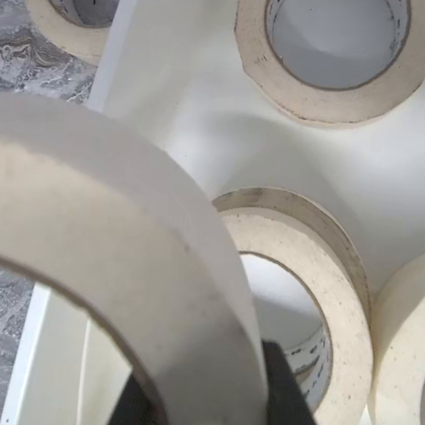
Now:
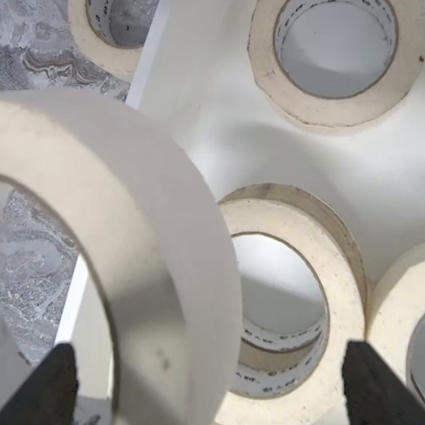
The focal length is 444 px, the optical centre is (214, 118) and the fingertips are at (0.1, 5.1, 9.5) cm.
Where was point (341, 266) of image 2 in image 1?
[346, 292]
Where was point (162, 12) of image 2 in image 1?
out of view
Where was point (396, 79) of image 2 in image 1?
[408, 68]
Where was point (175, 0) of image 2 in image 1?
out of view
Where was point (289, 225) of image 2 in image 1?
[286, 244]
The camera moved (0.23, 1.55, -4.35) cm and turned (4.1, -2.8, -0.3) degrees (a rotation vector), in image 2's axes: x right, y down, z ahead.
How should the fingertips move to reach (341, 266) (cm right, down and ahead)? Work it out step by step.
In image 1: (346, 292)
Lens distortion: small
Without the rotation = (346, 292) rotated by (-4.1, 2.8, 0.3) degrees = (374, 334)
Shift in y = 334 - 266 = 68 px
Pixels from centre = 334 - 118 = 216 px
Depth = (focal length * move down - pixels from centre * move ahead) / shift = (444 * 1.55 - 216 * (-4.35)) / 68 = (688.2 - (-939.6)) / 68 = 1627.8 / 68 = 23.9 cm
Right of the camera ≈ 6.9 cm
Down from the camera ≈ 7.5 cm
Offset = (right, down, depth) - fingertips = (6.9, 7.5, 23.9) - (0.1, 5.1, 9.5) = (6.8, 2.4, 14.4) cm
Between the fingers? no
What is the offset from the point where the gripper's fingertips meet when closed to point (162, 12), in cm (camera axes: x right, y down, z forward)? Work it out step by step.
In image 1: out of view, so can't triangulate
Depth by eye ≈ 27.9 cm
Right of the camera ≈ -3.3 cm
Down from the camera ≈ -6.2 cm
Offset = (right, down, depth) - fingertips = (-3.3, -6.2, 27.9) - (0.1, 5.1, 9.5) = (-3.4, -11.3, 18.4) cm
Between the fingers? no
